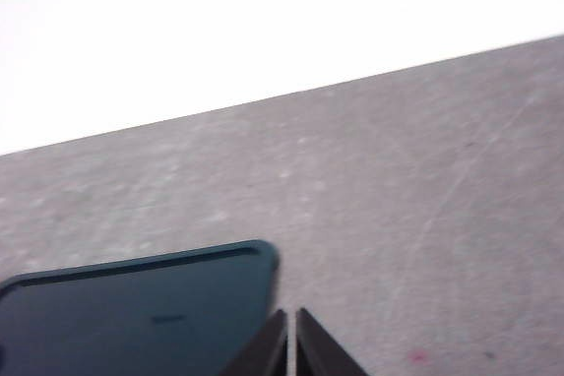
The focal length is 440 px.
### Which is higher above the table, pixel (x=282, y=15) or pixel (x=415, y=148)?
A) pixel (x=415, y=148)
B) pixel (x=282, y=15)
B

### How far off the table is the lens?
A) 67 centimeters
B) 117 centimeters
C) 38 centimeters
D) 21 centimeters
D

